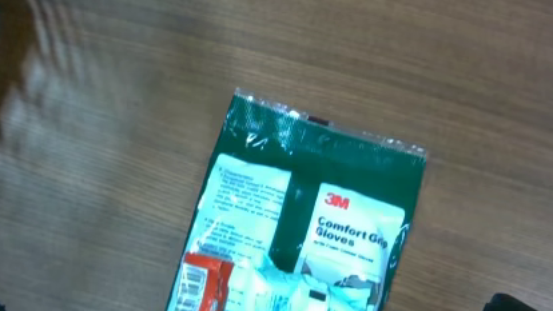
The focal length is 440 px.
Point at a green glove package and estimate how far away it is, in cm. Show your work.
Position in the image: (310, 195)
Edges: (188, 240), (385, 301)
Span in the image = √((385 - 188)² + (301 - 240)²) = 206 px
Real span ≈ 13.7 cm
Depth = focal length × real span / span in the image = 440 × 13.7 / 206 = 29.3 cm
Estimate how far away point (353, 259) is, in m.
0.288
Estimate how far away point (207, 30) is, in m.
0.320
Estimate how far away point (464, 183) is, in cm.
30.5
